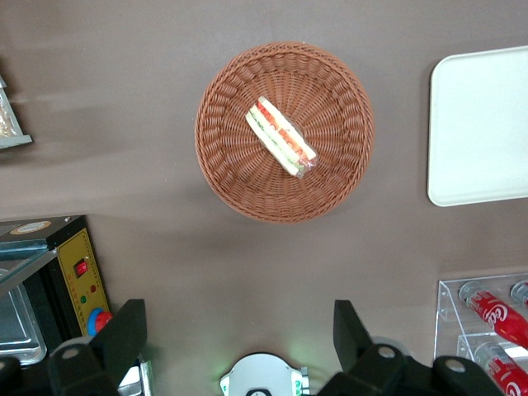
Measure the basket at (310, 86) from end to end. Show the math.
Actual span: about 29.0 cm
Edges: (284, 42), (284, 223)
Span in pixels = 223 - 42 = 181 px
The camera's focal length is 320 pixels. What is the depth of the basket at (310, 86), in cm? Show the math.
Distance from the camera = focal length * actual span / span in pixels = 320 * 29.0 / 181 = 51.3 cm
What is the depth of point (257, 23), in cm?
52.1
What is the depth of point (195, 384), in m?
0.745
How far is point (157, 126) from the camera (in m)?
0.569
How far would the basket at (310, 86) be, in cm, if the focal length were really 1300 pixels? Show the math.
Distance from the camera = focal length * actual span / span in pixels = 1300 * 29.0 / 181 = 208.3 cm
